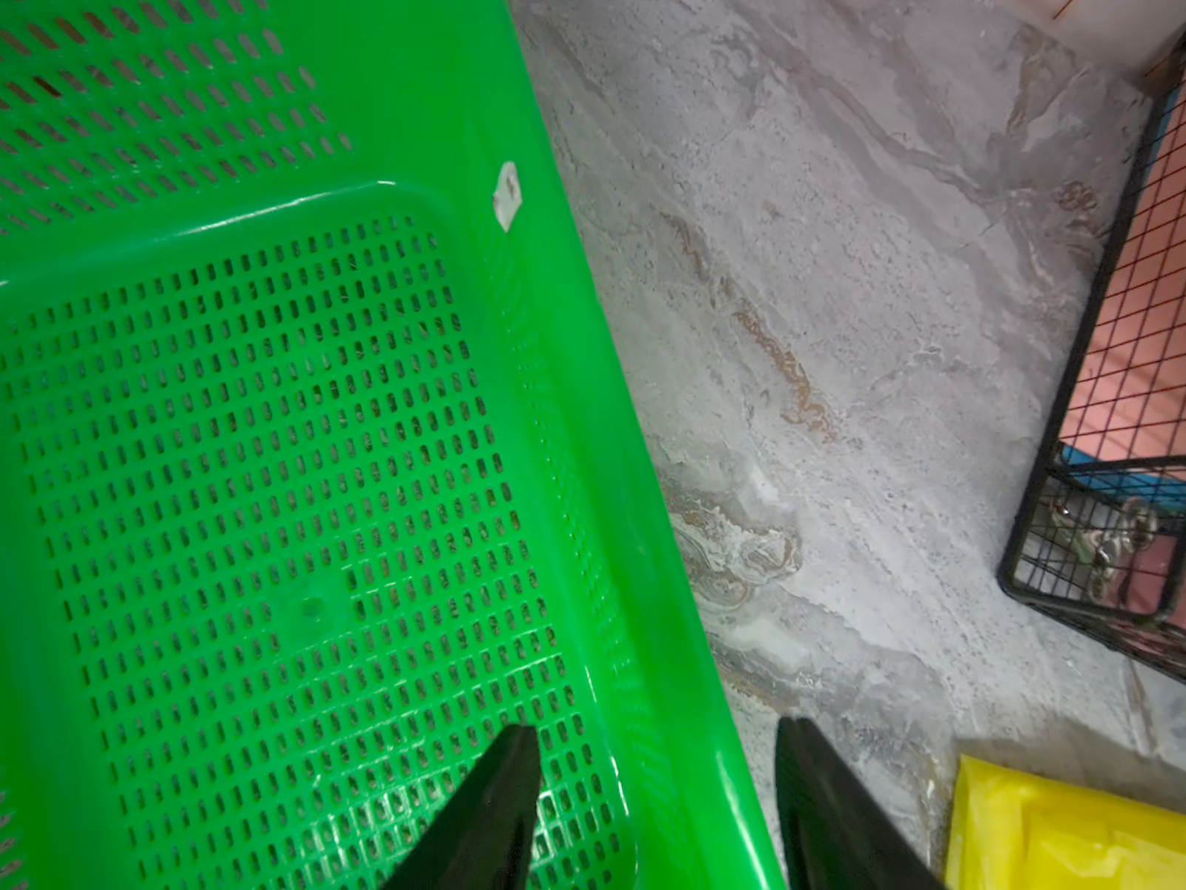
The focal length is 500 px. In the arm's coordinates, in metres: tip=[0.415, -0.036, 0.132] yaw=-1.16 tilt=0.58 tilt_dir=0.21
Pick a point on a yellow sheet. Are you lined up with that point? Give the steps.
Yellow sheet: pixel (1037, 832)
Spot straight below the gripper: (620, 612)
Offset right in the image ≈ 0.172 m
Offset up in the image ≈ -0.085 m
Image right, in the arm's axes = (cos(yaw), sin(yaw)) = (cos(-1.16), sin(-1.16)) = (0.399, -0.917)
Image up, in the arm's axes = (-sin(yaw), cos(yaw)) = (0.917, 0.399)
Move = offset right · image right + offset up · image up = 0.172 · (0.399, -0.917) + (-0.085) · (0.917, 0.399) = (-0.009, -0.192) m
Goal = tip + move = (0.415, -0.036) + (-0.009, -0.192) = (0.406, -0.228) m
Length of the move = √((-0.009)² + (-0.192)²) = 0.192 m
Lined up (within 0.02 m)? 0.192 ≥ 0.02, so no
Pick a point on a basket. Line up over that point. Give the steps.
Basket: pixel (316, 542)
Spot straight below the gripper: (620, 612)
Offset right in the image ≈ -0.118 m
Offset up in the image ≈ 0.029 m
Image right, in the arm's axes = (cos(yaw), sin(yaw)) = (cos(-1.16), sin(-1.16)) = (0.399, -0.917)
Image up, in the arm's axes = (-sin(yaw), cos(yaw)) = (0.917, 0.399)
Move = offset right · image right + offset up · image up = -0.118 · (0.399, -0.917) + 0.029 · (0.917, 0.399) = (-0.020, 0.120) m
Goal = tip + move = (0.415, -0.036) + (-0.020, 0.120) = (0.395, 0.084) m
Length of the move = √((-0.020)² + 0.120²) = 0.122 m
Lined up to begin with (within 0.02 m)? 0.122 ≥ 0.02, so no
